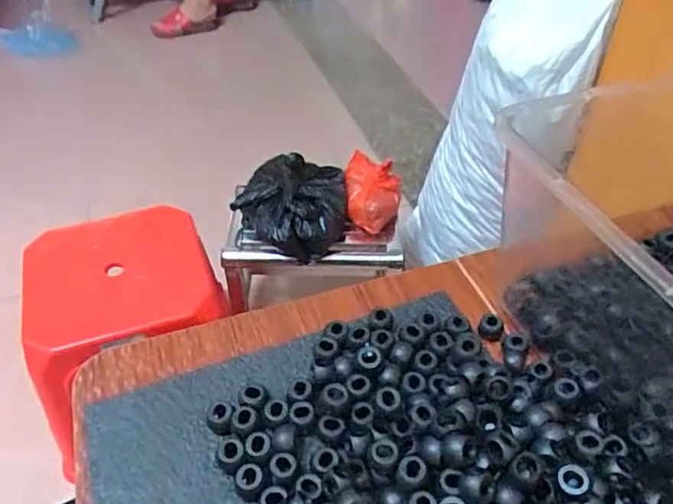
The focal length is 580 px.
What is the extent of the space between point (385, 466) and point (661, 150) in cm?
55.6

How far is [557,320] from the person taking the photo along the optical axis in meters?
0.388

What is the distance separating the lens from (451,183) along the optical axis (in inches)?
38.43

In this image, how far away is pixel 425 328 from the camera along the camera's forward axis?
37.6 cm

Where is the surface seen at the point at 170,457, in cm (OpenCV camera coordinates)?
(-9.4, 11.7, 32.5)

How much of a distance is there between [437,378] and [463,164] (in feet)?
2.115

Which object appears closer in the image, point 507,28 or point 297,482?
point 297,482

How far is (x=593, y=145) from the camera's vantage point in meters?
0.699

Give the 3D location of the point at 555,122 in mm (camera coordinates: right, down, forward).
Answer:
(256, -152, 673)

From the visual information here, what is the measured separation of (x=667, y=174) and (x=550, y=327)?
0.413 metres

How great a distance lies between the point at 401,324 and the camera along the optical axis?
1.261ft

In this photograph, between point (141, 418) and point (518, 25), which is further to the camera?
point (518, 25)

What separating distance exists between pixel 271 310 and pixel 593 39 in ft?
1.630

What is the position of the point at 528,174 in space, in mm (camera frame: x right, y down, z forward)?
(121, -49, 362)

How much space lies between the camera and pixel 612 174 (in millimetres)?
716

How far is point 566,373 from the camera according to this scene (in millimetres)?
352

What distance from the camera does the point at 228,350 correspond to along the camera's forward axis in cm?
39.2

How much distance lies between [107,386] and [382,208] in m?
0.656

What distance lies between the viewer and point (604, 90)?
2.089 ft

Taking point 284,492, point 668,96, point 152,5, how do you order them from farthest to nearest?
point 152,5, point 668,96, point 284,492

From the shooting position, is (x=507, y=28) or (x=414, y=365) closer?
(x=414, y=365)

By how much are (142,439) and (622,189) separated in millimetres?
640

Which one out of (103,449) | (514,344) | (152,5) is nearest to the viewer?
(103,449)
